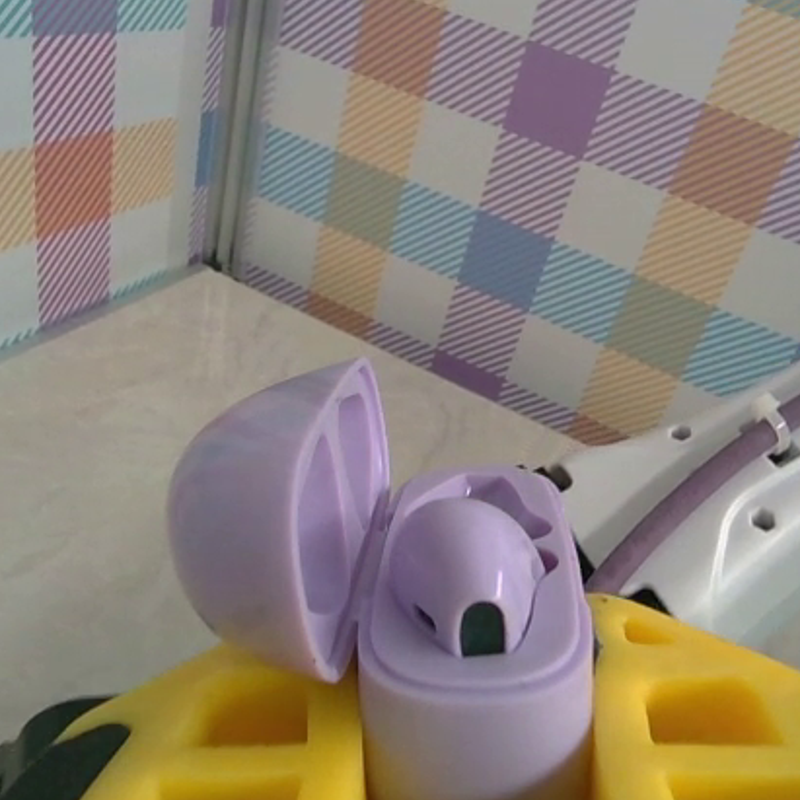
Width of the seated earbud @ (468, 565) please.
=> 0.5 inches
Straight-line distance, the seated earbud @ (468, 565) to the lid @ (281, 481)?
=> 0.6 inches
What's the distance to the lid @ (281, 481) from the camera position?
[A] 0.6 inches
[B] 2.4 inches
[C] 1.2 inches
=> B
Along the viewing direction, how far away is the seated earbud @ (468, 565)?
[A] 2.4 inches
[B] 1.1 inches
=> A
